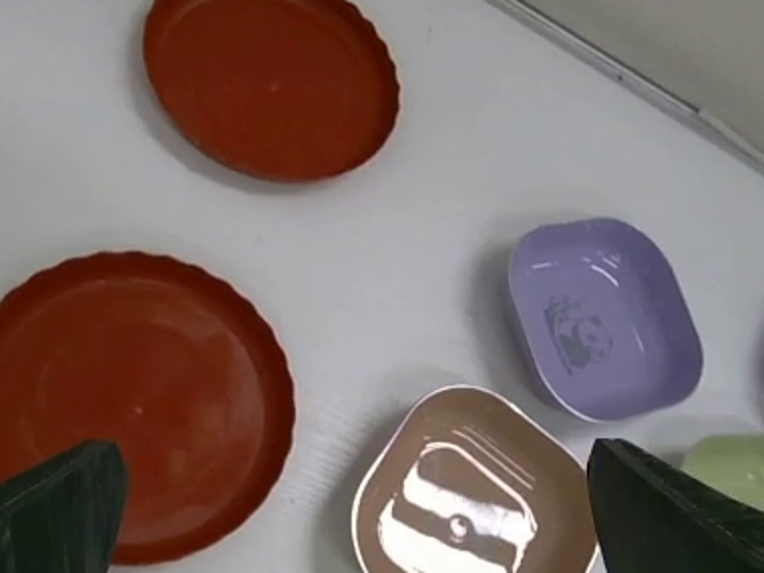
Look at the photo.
Query: How far away does the tan dish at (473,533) sit from the point where this was shot in centimetres? Number only.
Result: 48.3
Query: What advance is still needed to bring the fingertips level with the red plate at (129,348) in centimetres? Number only.
Result: 20.5
Query: Looking at the image, is the red plate at (129,348) situated on the gripper's left or right?
Result: left
Query: How much reach is still needed along the approach axis to get level with the red-orange plate at (272,75) in centimetres? Number only.
Result: 41.0
